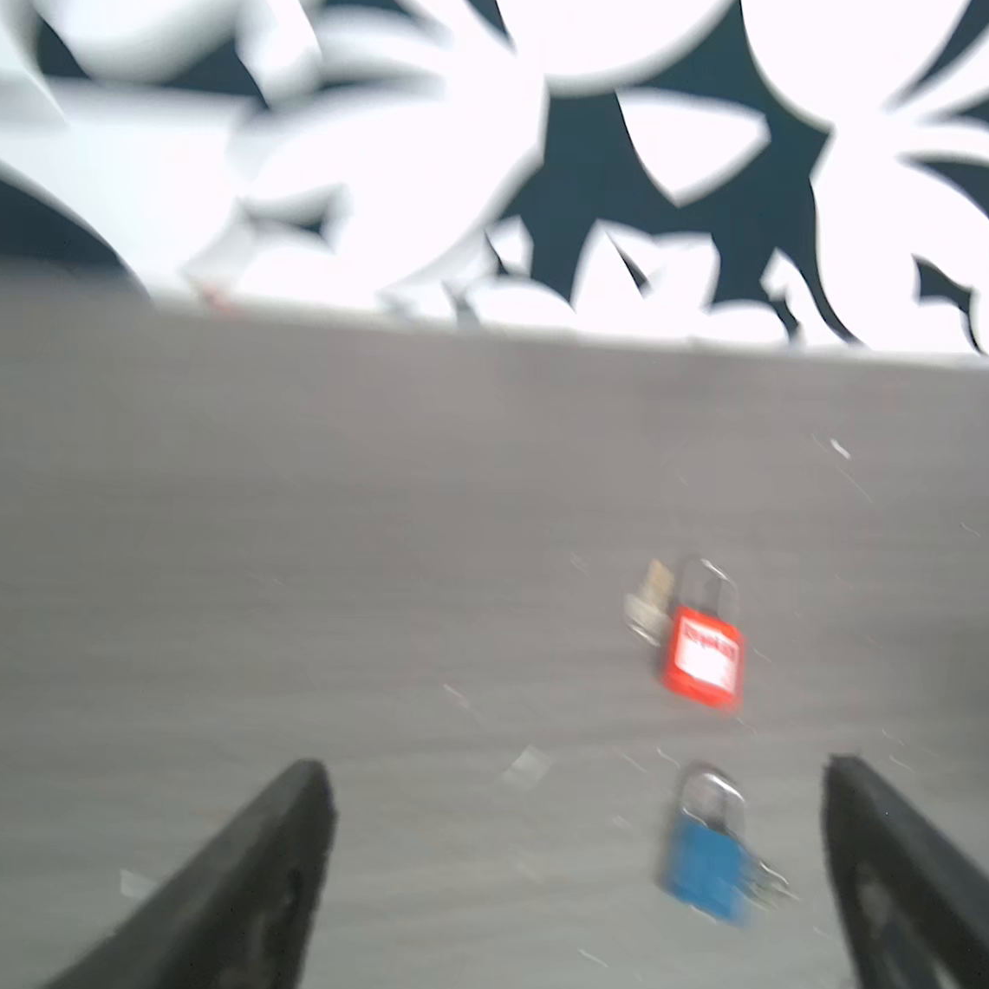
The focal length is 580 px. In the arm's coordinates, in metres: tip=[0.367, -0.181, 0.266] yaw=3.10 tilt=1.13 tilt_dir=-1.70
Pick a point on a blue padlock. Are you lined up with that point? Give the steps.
Blue padlock: at (704, 855)
Going straight down, the gripper lands at: (476, 899)
Error right in the image ≈ 0.117 m
Error up in the image ≈ 0.017 m
Image right, in the arm's axes = (cos(yaw), sin(yaw)) = (cos(3.10), sin(3.10)) = (-0.999, 0.042)
Image up, in the arm's axes = (-sin(yaw), cos(yaw)) = (-0.042, -0.999)
Move = error right × image right + error up × image up = 0.117 × (-0.999, 0.042) + 0.017 × (-0.042, -0.999) = (-0.118, -0.012) m
Target = tip + move = (0.367, -0.181) + (-0.118, -0.012) = (0.249, -0.193) m
Distance to move = √((-0.118)² + (-0.012)²) = 0.119 m
Lined up (within 0.02 m)? 0.119 ≥ 0.02, so no
